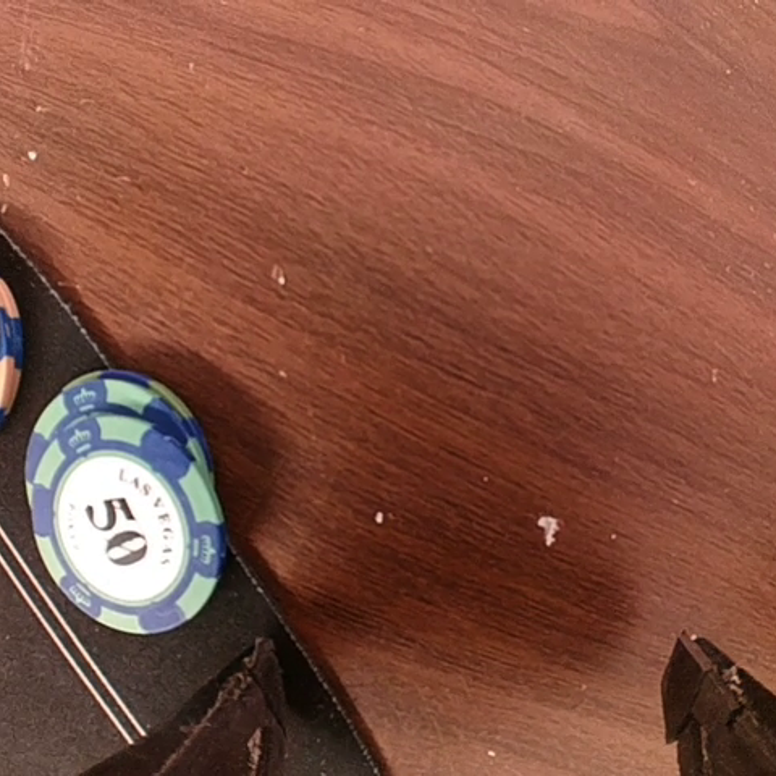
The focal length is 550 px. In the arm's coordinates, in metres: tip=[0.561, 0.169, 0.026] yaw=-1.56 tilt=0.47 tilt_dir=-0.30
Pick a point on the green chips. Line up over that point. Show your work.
Green chips: pixel (122, 527)
Spot straight below the gripper: (472, 657)
Error right in the picture ≈ -0.063 m
Error up in the picture ≈ 0.031 m
Picture right, in the arm's axes = (cos(yaw), sin(yaw)) = (cos(-1.56), sin(-1.56)) = (0.011, -1.000)
Picture up, in the arm's axes = (-sin(yaw), cos(yaw)) = (1.000, 0.011)
Move = error right × picture right + error up × picture up = -0.063 × (0.011, -1.000) + 0.031 × (1.000, 0.011) = (0.030, 0.063) m
Target = tip + move = (0.561, 0.169) + (0.030, 0.063) = (0.591, 0.232) m
Length of the move = √(0.030² + 0.063²) = 0.070 m
Lined up before the move (within 0.02 m)? 0.070 ≥ 0.02, so no
